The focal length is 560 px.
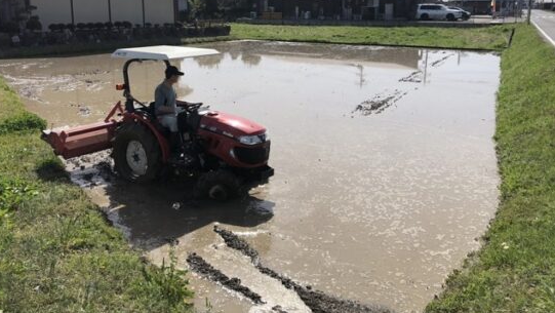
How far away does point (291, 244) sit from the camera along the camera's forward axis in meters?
5.66

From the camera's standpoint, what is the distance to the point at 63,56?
2335cm

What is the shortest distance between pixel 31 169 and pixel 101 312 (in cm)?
394

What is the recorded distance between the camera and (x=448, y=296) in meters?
4.32

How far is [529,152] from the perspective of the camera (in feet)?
25.0

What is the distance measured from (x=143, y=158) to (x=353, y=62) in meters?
15.7

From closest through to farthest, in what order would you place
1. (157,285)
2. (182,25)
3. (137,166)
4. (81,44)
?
(157,285)
(137,166)
(81,44)
(182,25)

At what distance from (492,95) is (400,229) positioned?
972cm

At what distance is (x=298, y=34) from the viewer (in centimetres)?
3466

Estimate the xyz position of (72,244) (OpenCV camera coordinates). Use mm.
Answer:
(-1778, 765, 4834)

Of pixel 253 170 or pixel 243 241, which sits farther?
pixel 253 170

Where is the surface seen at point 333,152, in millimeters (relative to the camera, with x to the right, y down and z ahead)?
(909, -66, 8946)

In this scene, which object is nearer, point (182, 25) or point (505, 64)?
point (505, 64)

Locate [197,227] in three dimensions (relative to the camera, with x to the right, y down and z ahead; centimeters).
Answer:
(-87, 77, 608)

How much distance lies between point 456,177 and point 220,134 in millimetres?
3414

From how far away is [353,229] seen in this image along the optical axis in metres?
6.00

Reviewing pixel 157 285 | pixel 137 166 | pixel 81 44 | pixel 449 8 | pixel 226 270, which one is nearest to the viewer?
pixel 157 285

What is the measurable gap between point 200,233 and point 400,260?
2.10m

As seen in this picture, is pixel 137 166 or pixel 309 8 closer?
pixel 137 166

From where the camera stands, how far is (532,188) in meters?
6.27

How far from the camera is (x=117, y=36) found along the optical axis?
91.8ft

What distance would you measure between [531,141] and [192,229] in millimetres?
5194

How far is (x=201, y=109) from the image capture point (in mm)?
7186
